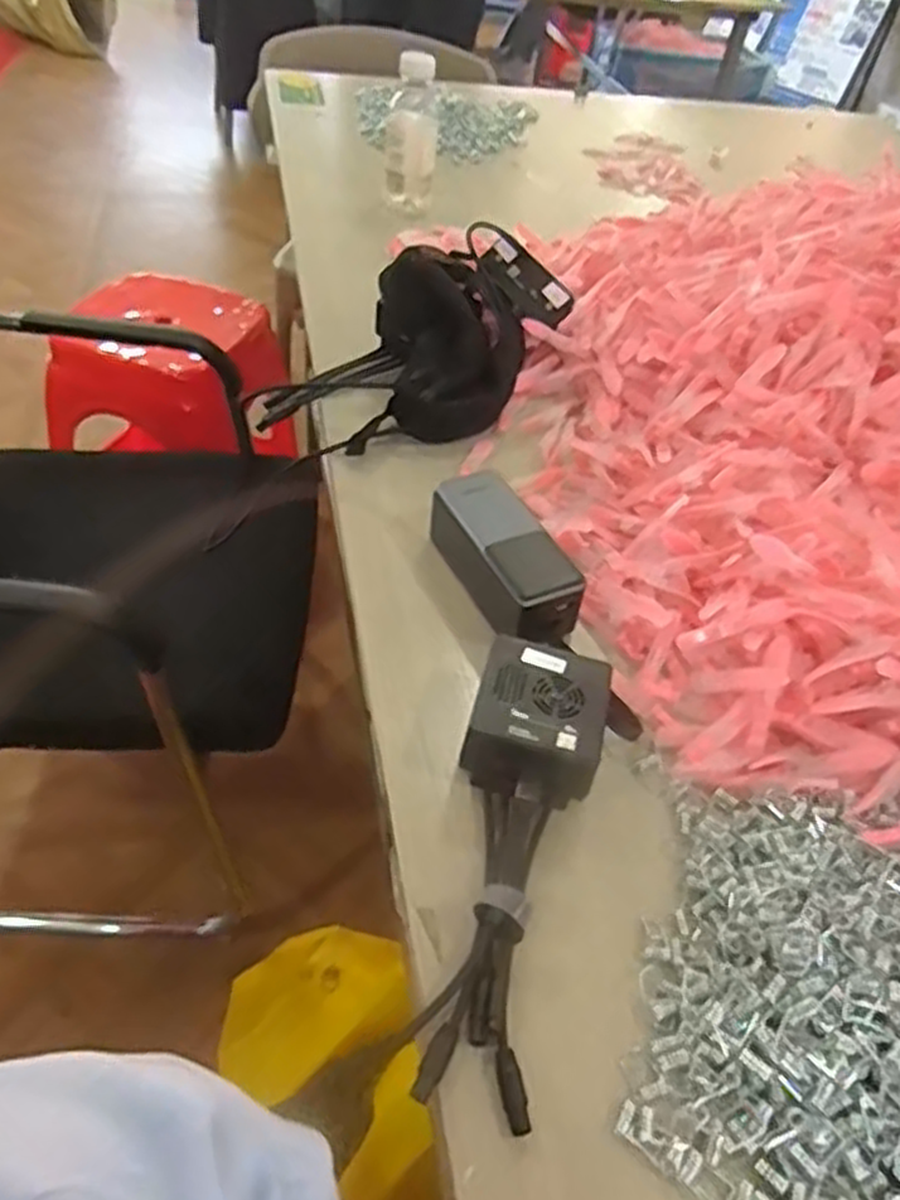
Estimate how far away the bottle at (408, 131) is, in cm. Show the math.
Edge pixels: (415, 51), (409, 212)
Real span ≈ 19.5 cm
Span in pixels = √((415 − 409)² + (212 − 51)²) = 161 px
Focal length ≈ 840 px
Depth = focal length × real span / span in pixels = 840 × 19.5 / 161 = 101.7 cm
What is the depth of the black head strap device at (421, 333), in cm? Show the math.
Edge pixels: (256, 428), (574, 301)
Real span ≈ 30.6 cm
Span in pixels = √((574 − 256)² + (428 − 301)²) = 342 px
Depth = focal length × real span / span in pixels = 840 × 30.6 / 342 = 75.2 cm
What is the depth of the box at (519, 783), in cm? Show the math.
Edge pixels: (513, 637), (424, 1103)
Real span ≈ 24.3 cm
Span in pixels = √((513 − 424)² + (1103 − 637)²) = 474 px
Depth = focal length × real span / span in pixels = 840 × 24.3 / 474 = 43.1 cm
